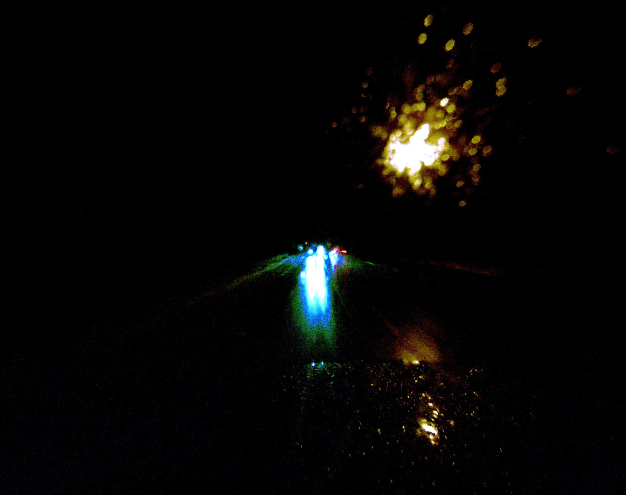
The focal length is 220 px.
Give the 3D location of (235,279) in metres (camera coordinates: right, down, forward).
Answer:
(-3.83, 1.45, 10.73)

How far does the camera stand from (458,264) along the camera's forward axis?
14306 millimetres

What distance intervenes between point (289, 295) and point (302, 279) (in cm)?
336

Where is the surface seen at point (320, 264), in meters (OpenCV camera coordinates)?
(0.57, 1.34, 20.59)

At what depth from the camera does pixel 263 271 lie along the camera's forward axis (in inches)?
572

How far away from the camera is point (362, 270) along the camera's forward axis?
14.5 meters

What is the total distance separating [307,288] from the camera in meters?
9.12

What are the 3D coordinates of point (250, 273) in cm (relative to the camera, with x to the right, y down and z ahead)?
(-373, 140, 1282)

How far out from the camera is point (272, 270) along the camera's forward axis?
15.7 m

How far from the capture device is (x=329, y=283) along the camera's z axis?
9934 mm

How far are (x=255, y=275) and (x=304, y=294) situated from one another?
209 inches

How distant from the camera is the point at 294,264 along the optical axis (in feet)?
66.9

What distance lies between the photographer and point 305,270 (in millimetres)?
16391

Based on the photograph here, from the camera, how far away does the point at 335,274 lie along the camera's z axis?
12955mm
